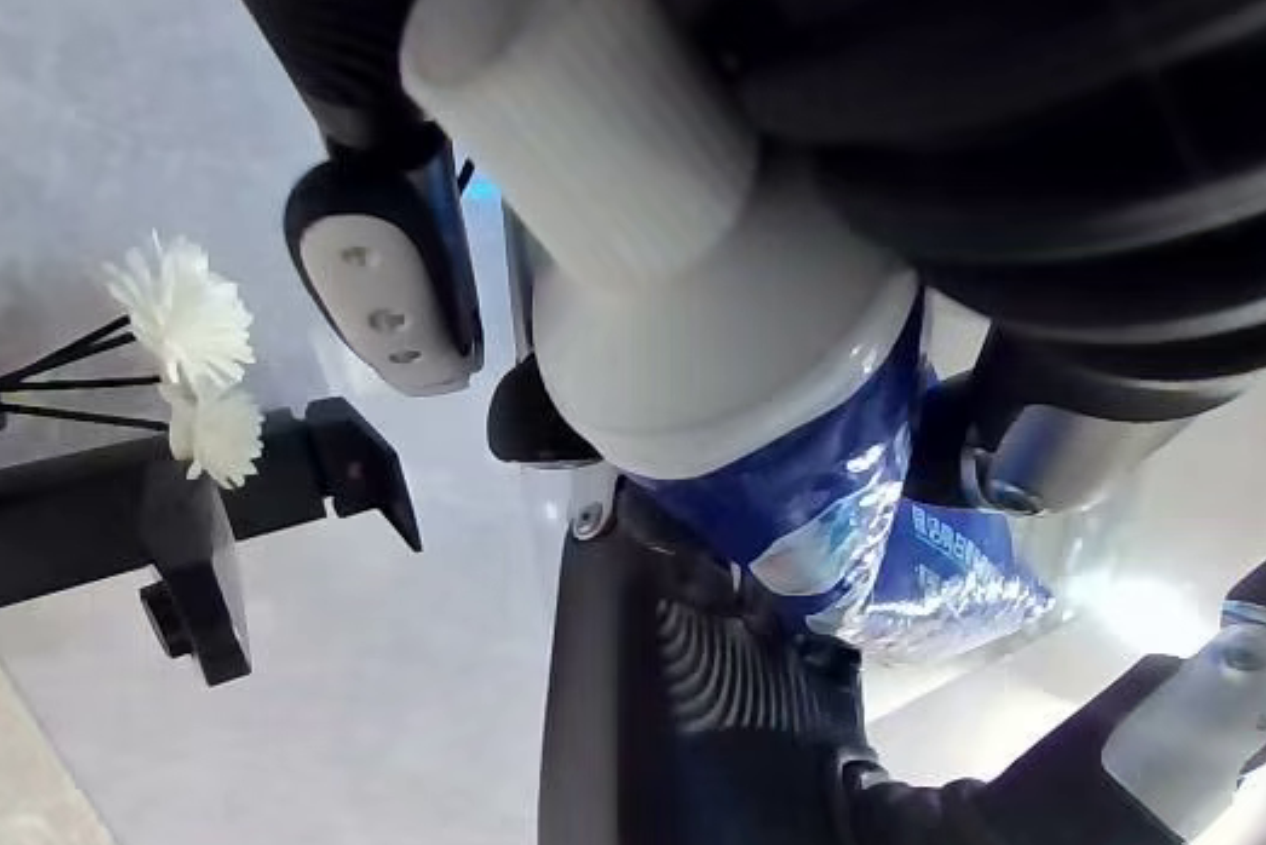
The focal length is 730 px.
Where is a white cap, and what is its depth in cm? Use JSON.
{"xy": [541, 52], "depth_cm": 5.1}
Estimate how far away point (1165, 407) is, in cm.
7.8
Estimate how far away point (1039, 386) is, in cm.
8.8
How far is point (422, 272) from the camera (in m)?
0.096
